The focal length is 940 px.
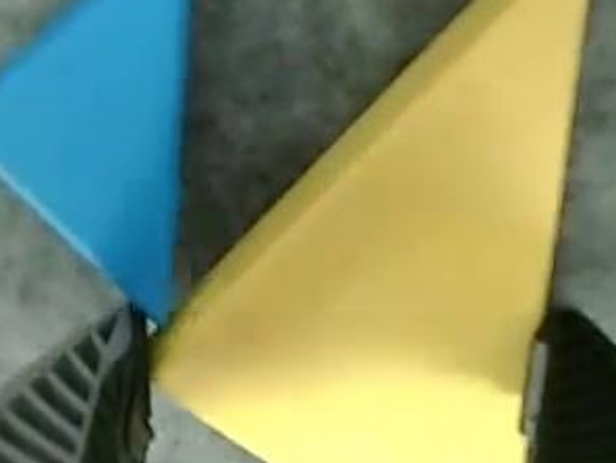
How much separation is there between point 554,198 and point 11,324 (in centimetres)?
6.6

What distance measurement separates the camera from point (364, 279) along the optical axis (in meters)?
0.109

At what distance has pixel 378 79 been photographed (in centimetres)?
10.4

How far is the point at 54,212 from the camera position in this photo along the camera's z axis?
0.101 meters

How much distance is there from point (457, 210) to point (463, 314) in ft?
0.046

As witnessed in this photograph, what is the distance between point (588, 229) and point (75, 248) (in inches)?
2.37

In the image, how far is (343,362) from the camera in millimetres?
114

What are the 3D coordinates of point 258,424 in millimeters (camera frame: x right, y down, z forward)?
(-6, 24, 117)

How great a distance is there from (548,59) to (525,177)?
0.53 inches

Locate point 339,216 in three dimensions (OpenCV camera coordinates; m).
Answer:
(0.003, -0.002, 0.104)

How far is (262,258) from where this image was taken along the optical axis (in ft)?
0.347

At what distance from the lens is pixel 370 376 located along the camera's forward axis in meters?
0.115

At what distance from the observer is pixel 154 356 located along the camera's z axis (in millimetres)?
113

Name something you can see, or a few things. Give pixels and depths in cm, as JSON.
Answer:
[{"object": "blue triangle", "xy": [92, 129], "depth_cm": 9.7}, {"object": "yellow triangle", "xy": [405, 314], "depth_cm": 11.2}]

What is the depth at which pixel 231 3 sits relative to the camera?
0.325 feet
